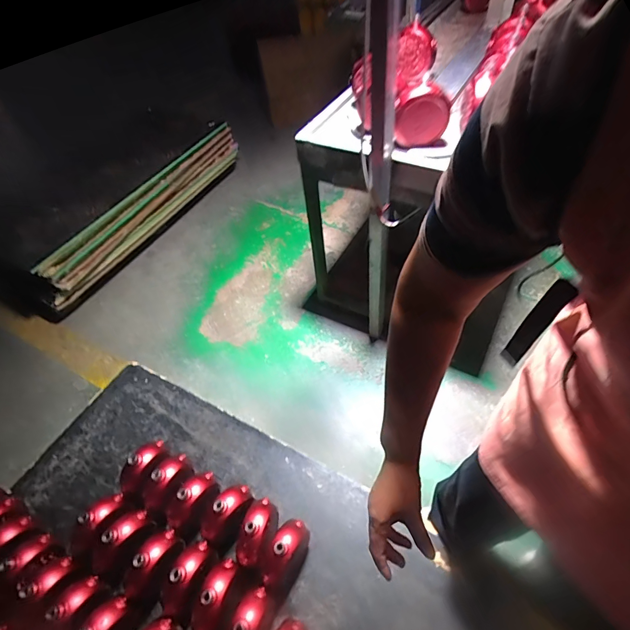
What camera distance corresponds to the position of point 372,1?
0.64 meters

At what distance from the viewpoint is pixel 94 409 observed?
46.18 inches

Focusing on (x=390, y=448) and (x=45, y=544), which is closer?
(x=390, y=448)

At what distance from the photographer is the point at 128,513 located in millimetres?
898

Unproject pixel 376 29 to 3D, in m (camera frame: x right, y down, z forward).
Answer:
(0.107, -0.498, 0.664)

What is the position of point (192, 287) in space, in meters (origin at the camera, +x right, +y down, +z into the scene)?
(-0.551, -0.123, 1.703)

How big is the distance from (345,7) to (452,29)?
605 millimetres

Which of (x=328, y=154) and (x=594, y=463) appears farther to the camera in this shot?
(x=328, y=154)

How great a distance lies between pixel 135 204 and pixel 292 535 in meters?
1.52

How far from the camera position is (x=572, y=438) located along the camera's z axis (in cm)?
47.1

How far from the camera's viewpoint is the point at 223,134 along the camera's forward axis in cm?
215.3

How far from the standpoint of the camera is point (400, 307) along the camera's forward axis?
435mm

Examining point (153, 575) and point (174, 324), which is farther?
point (174, 324)

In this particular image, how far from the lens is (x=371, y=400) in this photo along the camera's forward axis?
4.187ft

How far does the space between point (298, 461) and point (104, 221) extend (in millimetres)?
1262

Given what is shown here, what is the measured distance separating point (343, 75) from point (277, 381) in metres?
2.12

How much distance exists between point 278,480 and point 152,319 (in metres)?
0.88

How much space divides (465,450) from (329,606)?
57.9cm

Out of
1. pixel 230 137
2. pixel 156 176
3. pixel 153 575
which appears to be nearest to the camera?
pixel 153 575

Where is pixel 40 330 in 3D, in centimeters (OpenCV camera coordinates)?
(-111.9, 6.2, 155.0)

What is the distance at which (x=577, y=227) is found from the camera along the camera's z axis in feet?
0.72

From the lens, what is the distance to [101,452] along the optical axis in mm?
1094

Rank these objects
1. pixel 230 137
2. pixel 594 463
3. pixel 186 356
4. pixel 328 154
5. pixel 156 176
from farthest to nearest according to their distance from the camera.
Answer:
pixel 230 137
pixel 156 176
pixel 186 356
pixel 328 154
pixel 594 463
